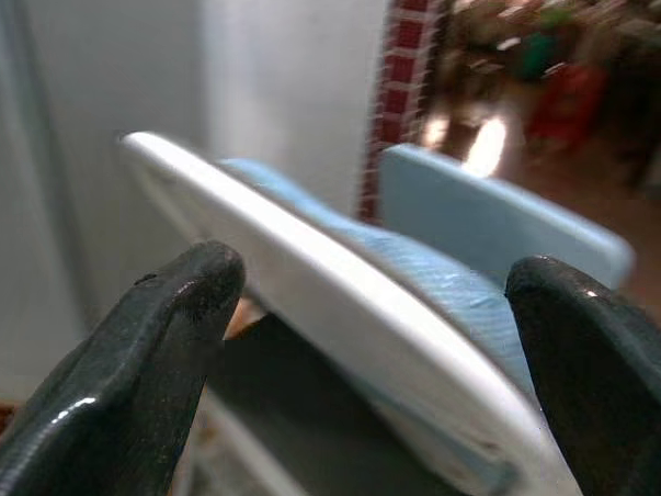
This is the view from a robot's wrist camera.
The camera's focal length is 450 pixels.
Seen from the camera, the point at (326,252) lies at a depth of 21.1 centimetres.
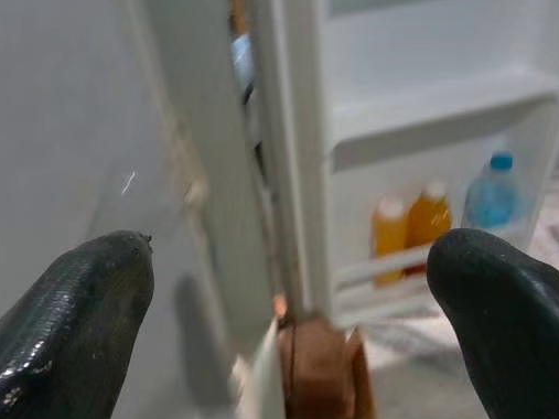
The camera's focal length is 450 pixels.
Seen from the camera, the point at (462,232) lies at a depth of 9.9 centimetres.
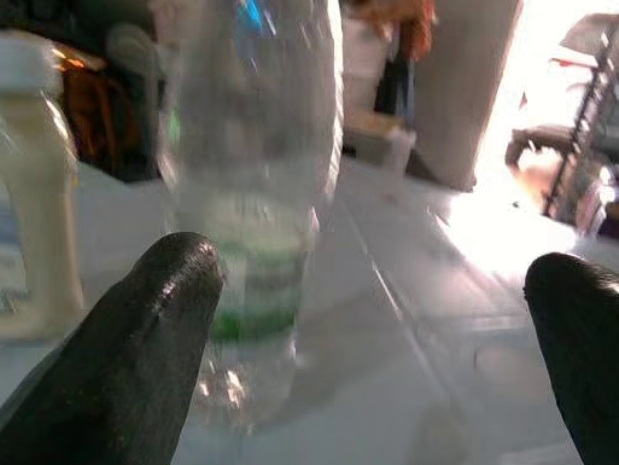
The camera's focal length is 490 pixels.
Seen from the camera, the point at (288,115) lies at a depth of 16.2 centimetres.
